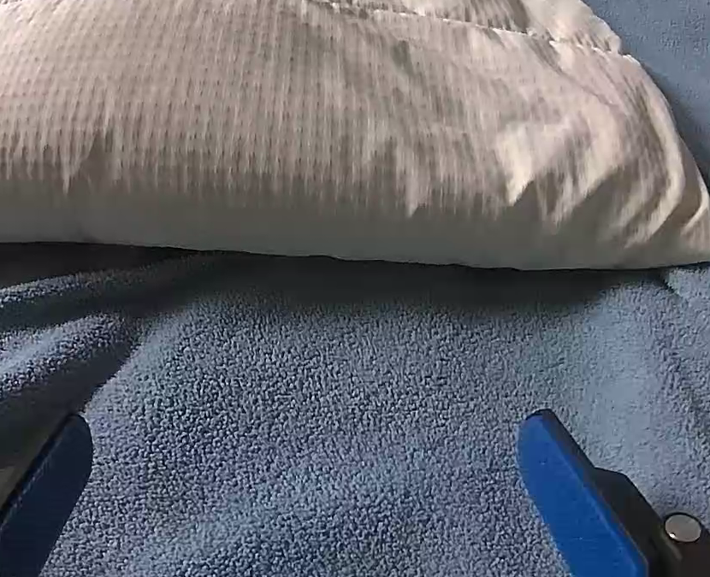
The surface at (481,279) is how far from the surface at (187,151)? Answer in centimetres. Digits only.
12.9

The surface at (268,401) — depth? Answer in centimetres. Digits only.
17.5

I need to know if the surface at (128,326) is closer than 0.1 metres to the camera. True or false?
false

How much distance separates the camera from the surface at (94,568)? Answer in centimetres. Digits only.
12.8

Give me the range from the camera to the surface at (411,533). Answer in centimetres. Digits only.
14.7

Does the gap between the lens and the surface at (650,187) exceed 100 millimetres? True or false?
true

